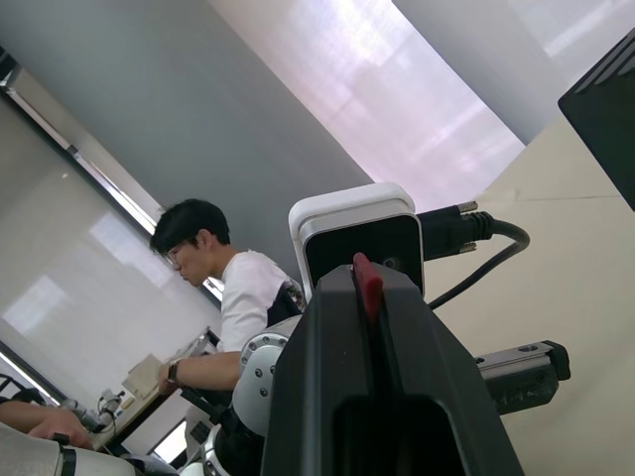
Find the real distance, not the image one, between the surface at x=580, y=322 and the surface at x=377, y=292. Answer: 29.0 centimeters
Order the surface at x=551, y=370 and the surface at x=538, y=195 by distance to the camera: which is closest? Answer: The surface at x=551, y=370
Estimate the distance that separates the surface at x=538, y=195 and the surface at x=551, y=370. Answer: 41.4 centimeters
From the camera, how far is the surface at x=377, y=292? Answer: 7.2 centimeters
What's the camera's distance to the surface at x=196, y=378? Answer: 102.3 centimeters
